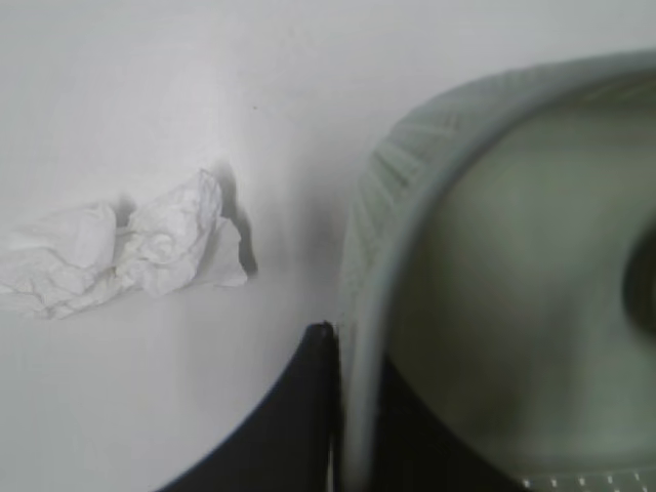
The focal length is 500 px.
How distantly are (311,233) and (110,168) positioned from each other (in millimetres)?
81

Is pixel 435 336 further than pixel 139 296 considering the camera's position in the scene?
No

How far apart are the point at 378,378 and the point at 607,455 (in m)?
0.133

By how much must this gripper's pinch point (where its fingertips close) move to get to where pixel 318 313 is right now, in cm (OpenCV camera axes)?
(-0.8, 0.2, 9.0)

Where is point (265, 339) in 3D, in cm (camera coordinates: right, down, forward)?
(-2.7, 4.5, 21.0)

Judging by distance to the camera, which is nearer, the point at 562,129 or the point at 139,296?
the point at 562,129

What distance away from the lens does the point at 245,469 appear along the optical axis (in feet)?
0.213

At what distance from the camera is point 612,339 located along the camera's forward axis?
6.80 inches

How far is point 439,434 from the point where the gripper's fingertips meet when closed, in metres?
0.047

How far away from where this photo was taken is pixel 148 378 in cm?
20.8

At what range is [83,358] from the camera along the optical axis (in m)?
0.204

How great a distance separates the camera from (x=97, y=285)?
0.183 m

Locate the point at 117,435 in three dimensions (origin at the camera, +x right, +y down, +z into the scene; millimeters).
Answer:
(-88, 84, 210)

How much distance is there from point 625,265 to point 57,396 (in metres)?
0.219

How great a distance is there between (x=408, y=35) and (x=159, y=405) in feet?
0.590

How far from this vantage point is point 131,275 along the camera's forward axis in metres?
0.187

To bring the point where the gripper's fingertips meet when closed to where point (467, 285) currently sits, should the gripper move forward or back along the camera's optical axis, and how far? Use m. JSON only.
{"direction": "forward", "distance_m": 0.042}

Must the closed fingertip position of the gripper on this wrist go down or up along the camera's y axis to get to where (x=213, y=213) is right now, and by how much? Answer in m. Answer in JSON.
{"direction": "up", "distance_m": 0.039}

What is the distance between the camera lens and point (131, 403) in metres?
0.208

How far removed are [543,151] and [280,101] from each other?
98mm

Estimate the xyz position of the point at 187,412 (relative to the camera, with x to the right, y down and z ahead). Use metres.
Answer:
(-0.060, 0.076, 0.211)

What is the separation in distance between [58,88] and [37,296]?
76mm

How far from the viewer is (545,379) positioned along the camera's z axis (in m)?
0.171

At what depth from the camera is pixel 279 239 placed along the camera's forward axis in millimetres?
205

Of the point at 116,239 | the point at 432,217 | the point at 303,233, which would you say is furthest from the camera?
the point at 303,233

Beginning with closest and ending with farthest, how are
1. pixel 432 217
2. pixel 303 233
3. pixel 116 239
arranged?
pixel 432 217
pixel 116 239
pixel 303 233

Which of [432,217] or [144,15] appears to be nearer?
[432,217]
